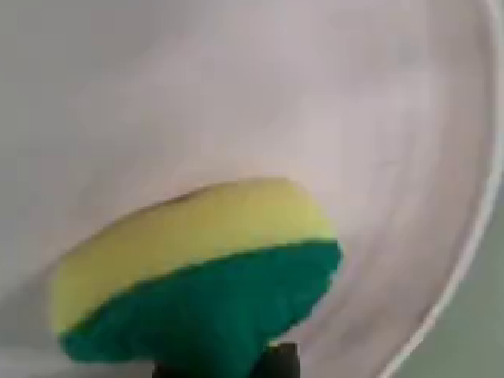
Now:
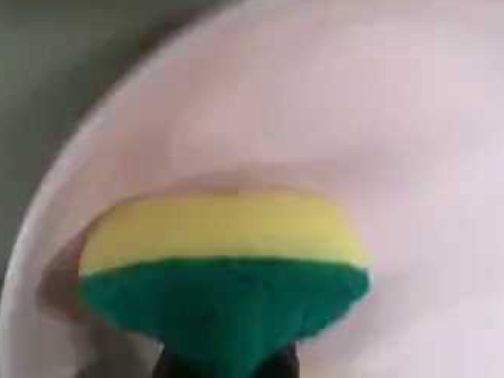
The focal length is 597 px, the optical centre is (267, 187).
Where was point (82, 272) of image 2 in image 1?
moved
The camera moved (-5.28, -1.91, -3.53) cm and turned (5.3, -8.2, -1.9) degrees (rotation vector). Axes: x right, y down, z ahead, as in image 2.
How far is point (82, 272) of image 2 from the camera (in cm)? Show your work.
In image 1: it moved, so can't triangulate
Estimated depth ~ 14.1 cm
